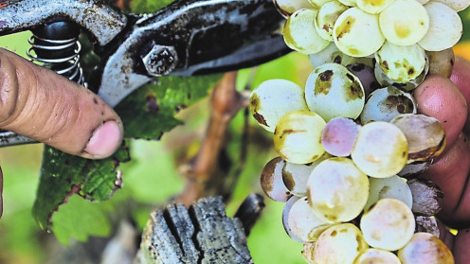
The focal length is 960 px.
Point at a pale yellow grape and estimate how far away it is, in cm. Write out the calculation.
Location: (337, 189)
Endpoints: (329, 158), (347, 220)
Apparent size = √((347 - 329)² + (220 - 158)²) = 65 px
Physical size ≈ 1.7 cm
Distance = focal length · physical size / apparent size = 960 · 1.7 / 65 = 25.1 cm
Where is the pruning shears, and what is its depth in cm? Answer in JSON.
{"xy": [124, 41], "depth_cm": 29.0}
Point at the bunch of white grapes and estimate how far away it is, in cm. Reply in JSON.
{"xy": [373, 172], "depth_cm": 24.9}
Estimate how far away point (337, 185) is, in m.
0.25
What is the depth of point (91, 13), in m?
0.28
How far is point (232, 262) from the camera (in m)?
0.28
